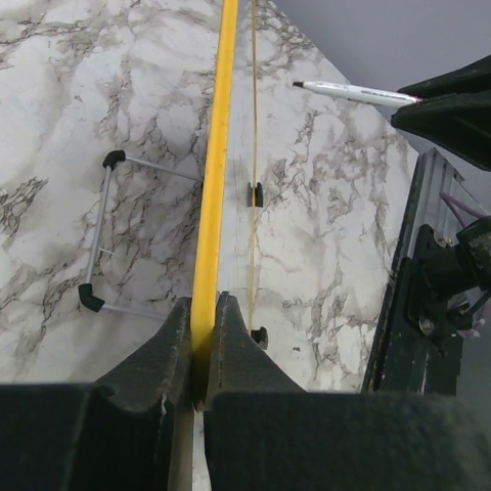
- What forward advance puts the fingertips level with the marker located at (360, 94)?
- 176 millimeters in the pointing direction.
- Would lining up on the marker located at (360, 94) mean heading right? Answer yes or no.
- yes
